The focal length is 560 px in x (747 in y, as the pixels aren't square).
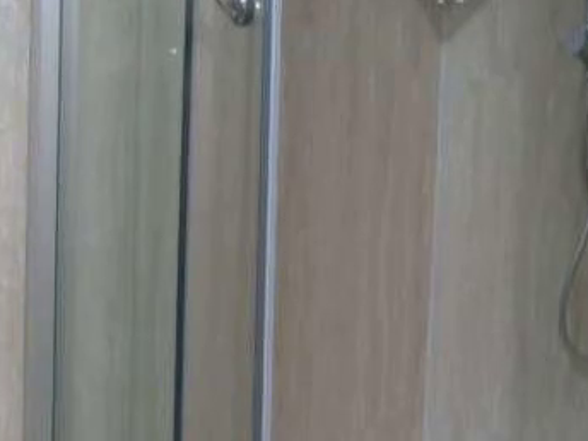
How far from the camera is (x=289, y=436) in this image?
1041 millimetres

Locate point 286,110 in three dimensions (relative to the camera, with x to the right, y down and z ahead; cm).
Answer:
(-1.1, -14.9, 104.3)

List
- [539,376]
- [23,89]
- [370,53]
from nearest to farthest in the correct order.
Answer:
1. [23,89]
2. [539,376]
3. [370,53]

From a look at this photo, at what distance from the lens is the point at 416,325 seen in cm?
124.3

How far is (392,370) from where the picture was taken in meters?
1.201

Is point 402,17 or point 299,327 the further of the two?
point 402,17

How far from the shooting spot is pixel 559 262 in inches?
40.74

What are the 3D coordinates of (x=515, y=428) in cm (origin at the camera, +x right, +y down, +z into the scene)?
(45.2, 31.5, 107.1)

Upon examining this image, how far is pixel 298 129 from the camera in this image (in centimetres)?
106.1

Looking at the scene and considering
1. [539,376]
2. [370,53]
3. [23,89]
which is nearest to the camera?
[23,89]

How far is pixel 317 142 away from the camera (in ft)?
3.562

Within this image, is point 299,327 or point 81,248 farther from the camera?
point 299,327

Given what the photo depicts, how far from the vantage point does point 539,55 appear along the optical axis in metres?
1.113

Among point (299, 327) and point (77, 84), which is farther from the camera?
point (299, 327)

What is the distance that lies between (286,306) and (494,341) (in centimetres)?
44.9

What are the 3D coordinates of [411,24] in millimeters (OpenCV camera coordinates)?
(260, -320, 1243)

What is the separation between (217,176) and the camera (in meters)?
0.952

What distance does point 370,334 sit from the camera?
3.823 ft

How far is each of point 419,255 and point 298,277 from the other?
1.111 ft

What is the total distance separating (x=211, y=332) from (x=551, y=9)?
80.8cm

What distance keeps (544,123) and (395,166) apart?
0.309 meters

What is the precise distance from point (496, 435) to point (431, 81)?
608 millimetres

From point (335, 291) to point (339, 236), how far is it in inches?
3.25
